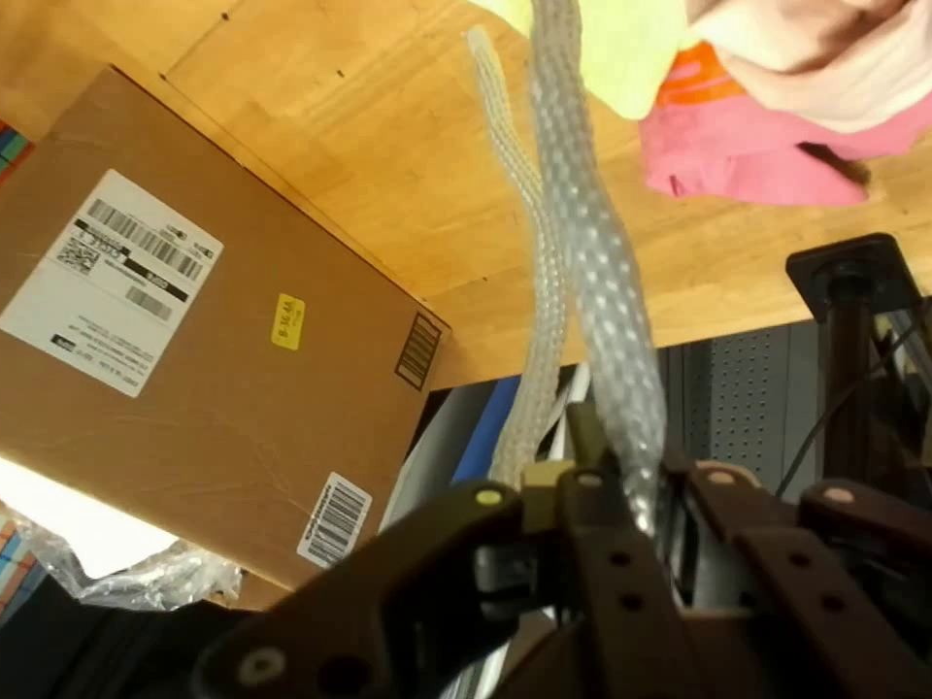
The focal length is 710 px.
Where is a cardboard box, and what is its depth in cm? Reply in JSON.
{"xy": [241, 379], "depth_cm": 59.4}
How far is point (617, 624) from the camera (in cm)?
8.4
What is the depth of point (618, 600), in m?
0.089
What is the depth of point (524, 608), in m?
0.123
